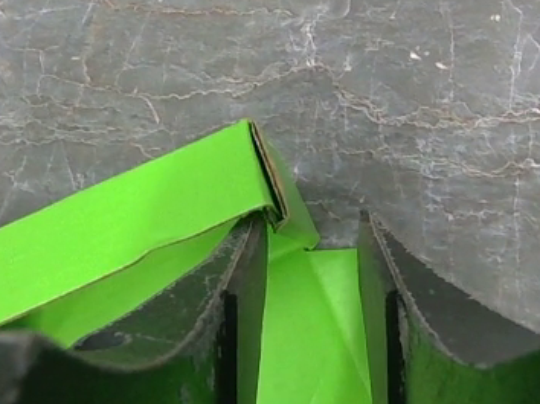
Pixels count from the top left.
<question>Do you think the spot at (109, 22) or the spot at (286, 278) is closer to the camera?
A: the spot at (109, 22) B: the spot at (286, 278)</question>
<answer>B</answer>
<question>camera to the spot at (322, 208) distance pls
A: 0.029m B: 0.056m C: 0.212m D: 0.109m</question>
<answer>C</answer>
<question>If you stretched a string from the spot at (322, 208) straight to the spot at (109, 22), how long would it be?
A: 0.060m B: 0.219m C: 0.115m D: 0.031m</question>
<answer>C</answer>
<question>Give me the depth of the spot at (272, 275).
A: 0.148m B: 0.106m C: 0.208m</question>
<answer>C</answer>
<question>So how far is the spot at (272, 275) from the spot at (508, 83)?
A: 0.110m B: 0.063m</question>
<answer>A</answer>
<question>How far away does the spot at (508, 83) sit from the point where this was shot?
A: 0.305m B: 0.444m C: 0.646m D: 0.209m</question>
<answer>D</answer>
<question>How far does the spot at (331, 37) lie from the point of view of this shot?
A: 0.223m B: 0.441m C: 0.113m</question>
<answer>A</answer>
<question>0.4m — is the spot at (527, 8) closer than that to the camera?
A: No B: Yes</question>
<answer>B</answer>
